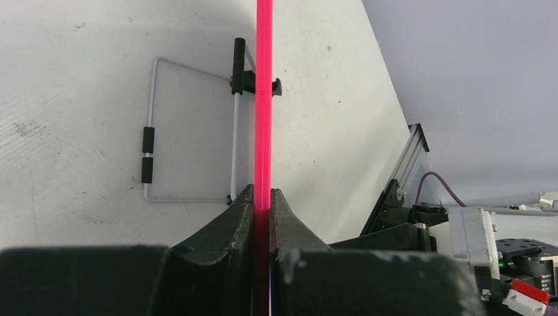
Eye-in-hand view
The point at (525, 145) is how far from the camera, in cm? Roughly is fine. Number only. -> 68
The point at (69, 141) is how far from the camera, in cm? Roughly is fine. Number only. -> 26
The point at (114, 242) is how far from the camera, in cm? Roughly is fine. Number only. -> 28
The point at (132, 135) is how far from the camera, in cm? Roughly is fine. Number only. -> 29
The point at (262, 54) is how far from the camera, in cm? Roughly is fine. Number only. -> 12
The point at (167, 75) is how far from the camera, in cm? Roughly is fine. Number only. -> 32
